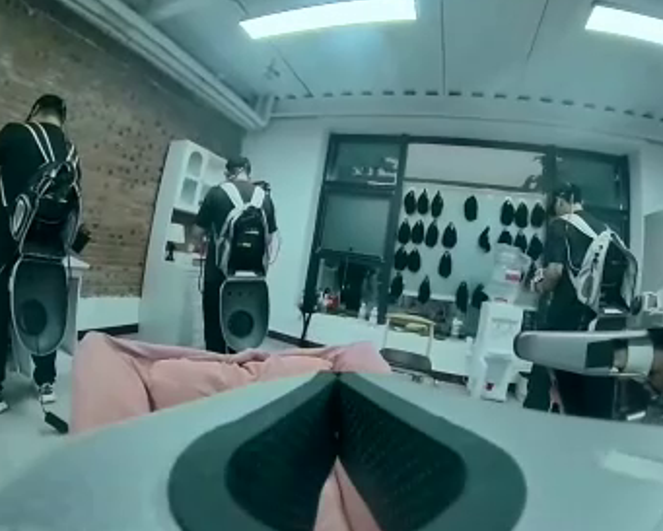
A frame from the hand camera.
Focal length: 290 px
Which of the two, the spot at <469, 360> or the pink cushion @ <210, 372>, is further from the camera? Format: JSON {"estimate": "spot at <469, 360>"}
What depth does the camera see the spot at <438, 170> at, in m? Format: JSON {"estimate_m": 3.00}
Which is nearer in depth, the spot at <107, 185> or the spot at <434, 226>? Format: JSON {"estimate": "spot at <107, 185>"}
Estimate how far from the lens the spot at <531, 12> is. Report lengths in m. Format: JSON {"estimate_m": 1.28}
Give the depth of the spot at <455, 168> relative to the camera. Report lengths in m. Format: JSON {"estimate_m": 2.94}
